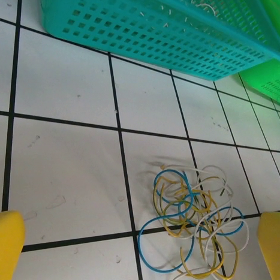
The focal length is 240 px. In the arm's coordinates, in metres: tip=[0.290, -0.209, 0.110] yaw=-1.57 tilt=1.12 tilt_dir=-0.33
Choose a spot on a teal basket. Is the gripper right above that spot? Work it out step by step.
Teal basket: pixel (156, 34)
Spot straight below the gripper: (58, 249)
Gap right in the picture ≈ 0.046 m
Gap up in the picture ≈ 0.205 m
Picture right, in the arm's axes = (cos(yaw), sin(yaw)) = (cos(-1.57), sin(-1.57)) = (0.001, -1.000)
Picture up, in the arm's axes = (-sin(yaw), cos(yaw)) = (1.000, 0.001)
Move = gap right · picture right + gap up · picture up = 0.046 · (0.001, -1.000) + 0.205 · (1.000, 0.001) = (0.205, -0.046) m
New position = tip + move = (0.290, -0.209) + (0.205, -0.046) = (0.495, -0.255) m
Length of the move = √(0.205² + (-0.046)²) = 0.210 m
Lined up (within 0.02 m)? 0.210 ≥ 0.02, so no
